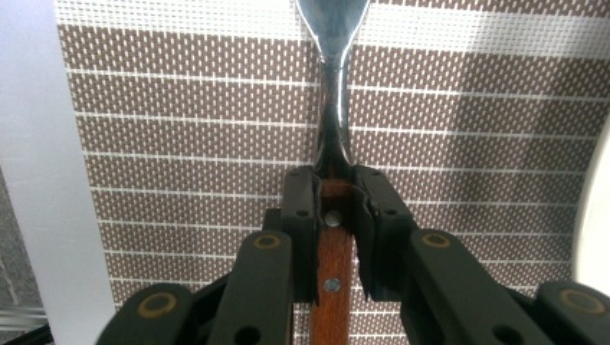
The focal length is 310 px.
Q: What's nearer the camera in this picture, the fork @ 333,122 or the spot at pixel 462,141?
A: The fork @ 333,122
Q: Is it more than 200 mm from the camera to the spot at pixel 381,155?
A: No
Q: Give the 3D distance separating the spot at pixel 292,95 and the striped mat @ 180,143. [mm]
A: Approximately 40 mm
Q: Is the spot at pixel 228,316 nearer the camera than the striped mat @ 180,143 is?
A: Yes
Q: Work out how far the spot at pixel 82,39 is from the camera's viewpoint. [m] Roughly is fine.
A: Approximately 0.09 m
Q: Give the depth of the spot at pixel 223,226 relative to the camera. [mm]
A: Approximately 114 mm
